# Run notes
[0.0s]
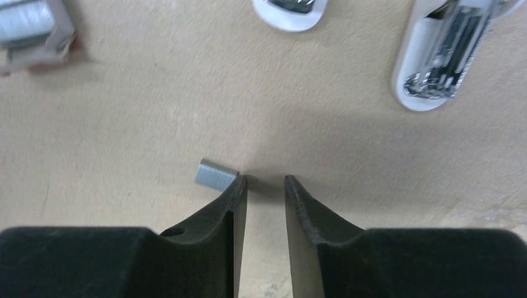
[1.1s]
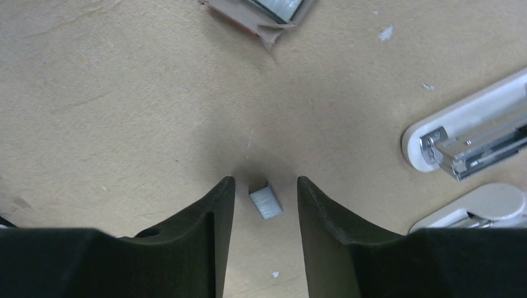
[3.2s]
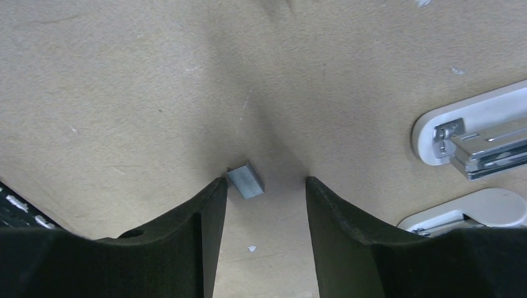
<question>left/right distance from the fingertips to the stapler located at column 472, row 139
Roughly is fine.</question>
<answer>9 centimeters right</answer>
